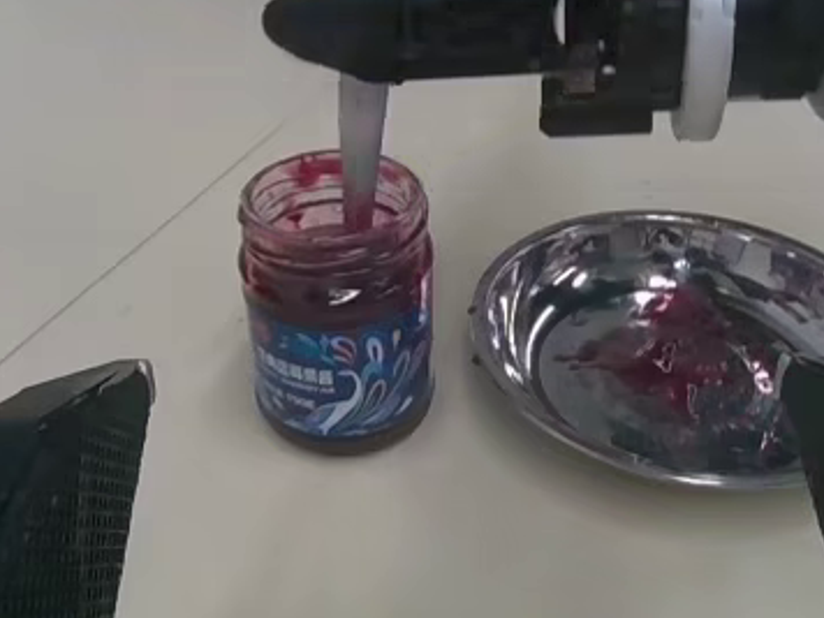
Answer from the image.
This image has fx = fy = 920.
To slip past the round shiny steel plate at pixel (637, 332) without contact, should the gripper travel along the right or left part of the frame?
left
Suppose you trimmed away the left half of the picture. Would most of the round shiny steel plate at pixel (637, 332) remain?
yes
